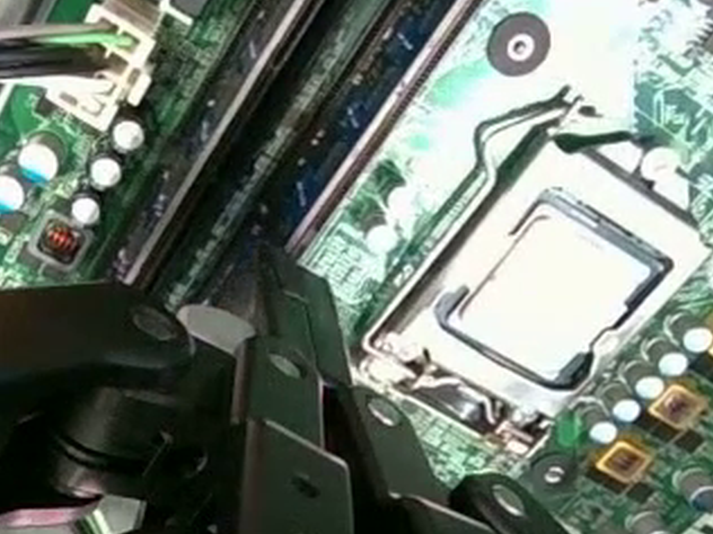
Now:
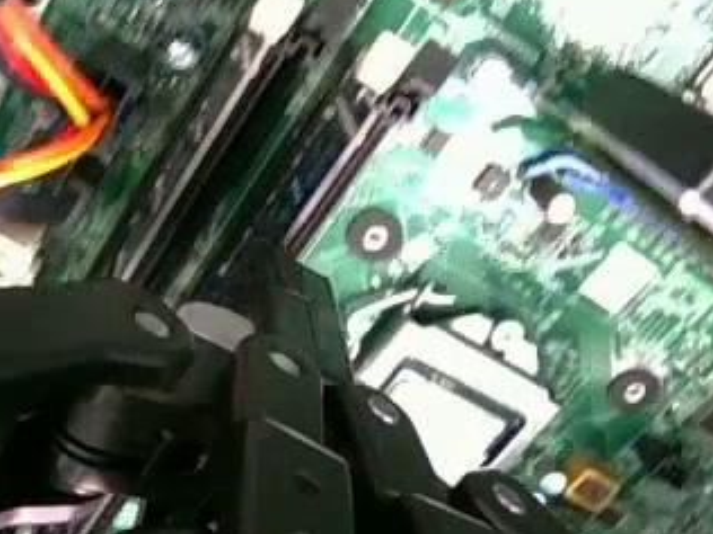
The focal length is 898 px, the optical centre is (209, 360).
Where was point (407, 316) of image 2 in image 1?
[551, 139]
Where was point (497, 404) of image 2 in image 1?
[643, 246]
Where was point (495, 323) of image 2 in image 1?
[645, 150]
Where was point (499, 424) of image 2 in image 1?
[644, 269]
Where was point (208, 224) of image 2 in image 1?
[335, 32]
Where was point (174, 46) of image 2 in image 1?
out of view
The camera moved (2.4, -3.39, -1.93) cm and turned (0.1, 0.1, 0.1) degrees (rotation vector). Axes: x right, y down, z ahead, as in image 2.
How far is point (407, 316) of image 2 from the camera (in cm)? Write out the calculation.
Match in image 1: (551, 139)
Lens distortion: small
Without the rotation = (551, 139) rotated by (-0.1, -0.1, -0.1) degrees = (549, 140)
Shift in y = 140 - 316 = -176 px
Pixels from centre = 140 - 360 = -220 px
Depth = (focal length * move down - pixels from centre * move ahead) / shift = (898 * (-3.39) - (-220) * (-1.93)) / (-176) = (-3044.22 - 424.6) / (-176) = -3468.82 / (-176) = 19.7 cm
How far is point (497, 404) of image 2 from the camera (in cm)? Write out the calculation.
Match in image 1: (643, 246)
Lens distortion: small
Without the rotation = (643, 246) rotated by (-0.1, -0.1, -0.1) degrees = (641, 247)
Shift in y = 247 - 404 = -157 px
Pixels from centre = 247 - 360 = -113 px
Depth = (focal length * move down - pixels from centre * move ahead) / shift = (898 * (-3.39) - (-113) * (-1.93)) / (-157) = (-3044.22 - 218.09) / (-157) = -3262.31 / (-157) = 20.8 cm
